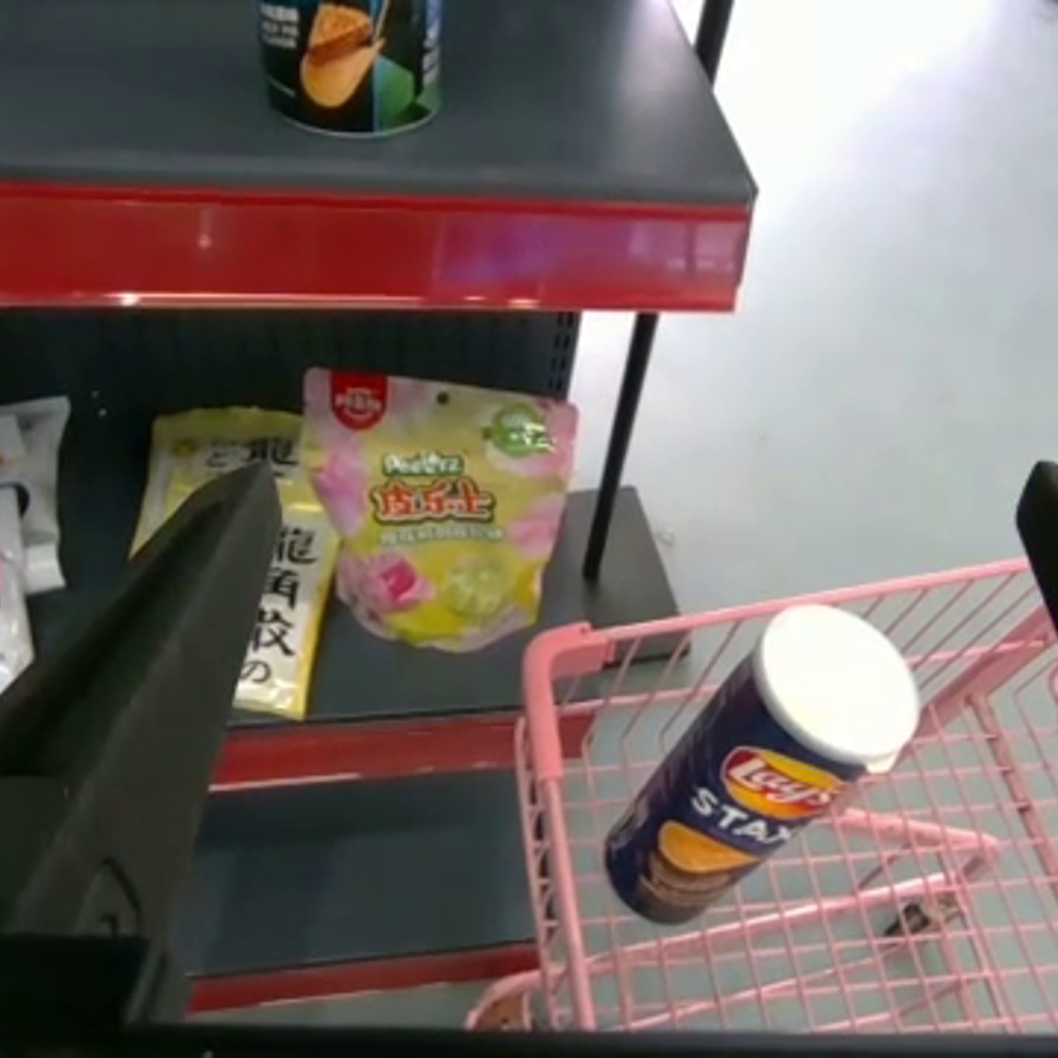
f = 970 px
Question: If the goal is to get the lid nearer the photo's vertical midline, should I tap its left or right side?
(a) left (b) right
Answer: (b)

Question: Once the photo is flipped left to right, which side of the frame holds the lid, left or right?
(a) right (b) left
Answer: (b)

